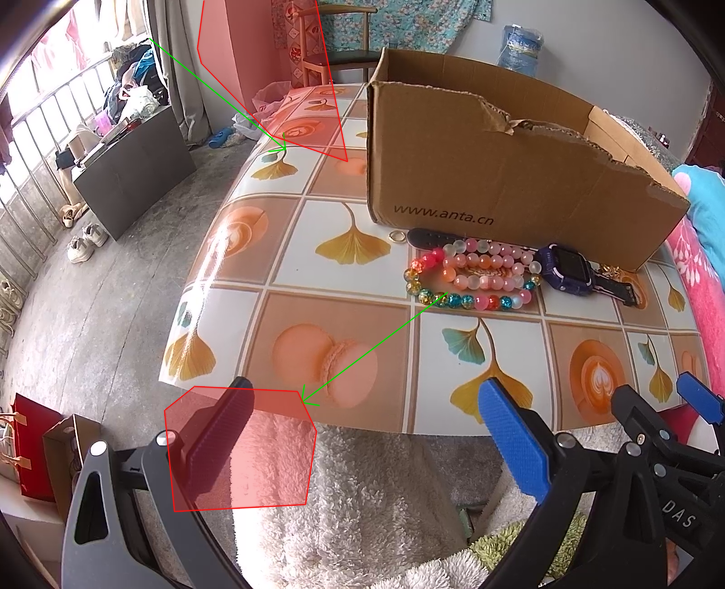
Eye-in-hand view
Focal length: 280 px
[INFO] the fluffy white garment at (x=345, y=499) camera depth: 0.157 meters.
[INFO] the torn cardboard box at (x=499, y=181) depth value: 0.154 meters.
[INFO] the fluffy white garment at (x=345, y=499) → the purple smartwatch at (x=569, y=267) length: 0.238 meters.
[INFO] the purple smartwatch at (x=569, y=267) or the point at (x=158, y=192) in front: The purple smartwatch at (x=569, y=267).
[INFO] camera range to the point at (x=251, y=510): 0.149 meters.
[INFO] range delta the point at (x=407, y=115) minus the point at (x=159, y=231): -0.766 meters.
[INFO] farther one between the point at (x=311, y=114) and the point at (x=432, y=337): The point at (x=311, y=114).
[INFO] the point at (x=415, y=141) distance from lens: 0.142 meters.
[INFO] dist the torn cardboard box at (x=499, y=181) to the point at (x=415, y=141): 0.062 meters.
